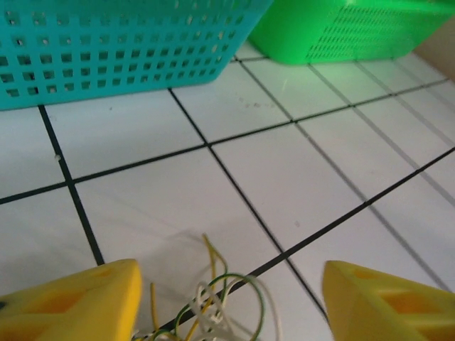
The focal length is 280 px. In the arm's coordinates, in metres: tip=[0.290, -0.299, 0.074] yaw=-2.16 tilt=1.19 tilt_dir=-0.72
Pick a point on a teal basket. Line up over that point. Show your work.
Teal basket: at (75, 50)
Where the gripper would land: (190, 319)
Error right in the image ≈ -0.091 m
Error up in the image ≈ 0.125 m
Image right, in the arm's axes = (cos(yaw), sin(yaw)) = (cos(-2.16), sin(-2.16)) = (-0.556, -0.831)
Image up, in the arm's axes = (-sin(yaw), cos(yaw)) = (0.831, -0.556)
Move = error right × image right + error up × image up = -0.091 × (-0.556, -0.831) + 0.125 × (0.831, -0.556) = (0.154, 0.006) m
Target = tip + move = (0.290, -0.299) + (0.154, 0.006) = (0.444, -0.293) m
Distance to move = √(0.154² + 0.006²) = 0.154 m
Lined up before moving (within 0.02 m)? 0.154 ≥ 0.02, so no
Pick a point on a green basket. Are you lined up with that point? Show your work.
Green basket: at (297, 32)
Where the gripper would land: (190, 319)
Error right in the image ≈ 0.080 m
Error up in the image ≈ 0.266 m
Image right, in the arm's axes = (cos(yaw), sin(yaw)) = (cos(-2.16), sin(-2.16)) = (-0.556, -0.831)
Image up, in the arm's axes = (-sin(yaw), cos(yaw)) = (0.831, -0.556)
Move = error right × image right + error up × image up = 0.080 × (-0.556, -0.831) + 0.266 × (0.831, -0.556) = (0.177, -0.214) m
Target = tip + move = (0.290, -0.299) + (0.177, -0.214) = (0.467, -0.513) m
Distance to move = √(0.177² + (-0.214)²) = 0.278 m
Lined up (within 0.02 m)? 0.278 ≥ 0.02, so no
